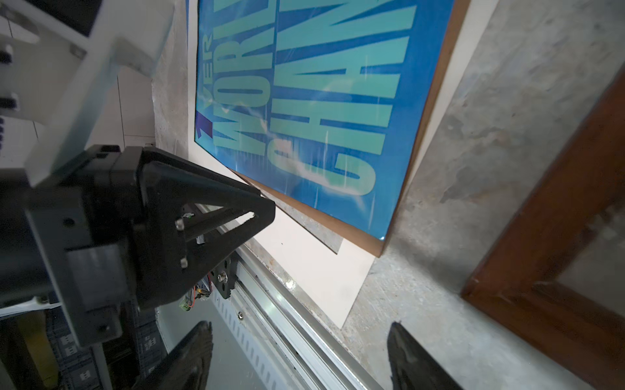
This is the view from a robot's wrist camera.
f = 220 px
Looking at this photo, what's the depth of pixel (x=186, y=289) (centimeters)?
13.1 centimeters
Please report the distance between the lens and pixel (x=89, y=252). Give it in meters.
0.087 meters
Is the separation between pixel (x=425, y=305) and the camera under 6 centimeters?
no
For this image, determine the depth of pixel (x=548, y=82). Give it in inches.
3.2 inches
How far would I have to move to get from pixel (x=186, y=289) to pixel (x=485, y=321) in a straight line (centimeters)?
15.9 centimeters
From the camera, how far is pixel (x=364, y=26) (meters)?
0.122 meters
